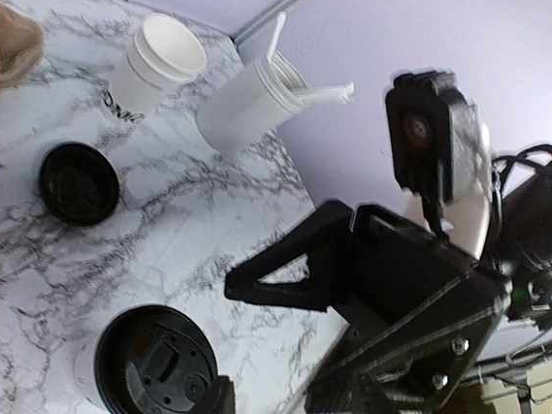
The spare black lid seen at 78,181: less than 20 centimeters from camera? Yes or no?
no
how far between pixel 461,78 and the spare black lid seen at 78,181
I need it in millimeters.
685 millimeters
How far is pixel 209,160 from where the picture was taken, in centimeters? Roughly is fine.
49 centimeters
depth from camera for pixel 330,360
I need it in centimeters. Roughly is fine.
51 centimeters
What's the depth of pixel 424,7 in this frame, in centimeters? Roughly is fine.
57 centimeters
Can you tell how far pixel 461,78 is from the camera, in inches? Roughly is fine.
22 inches
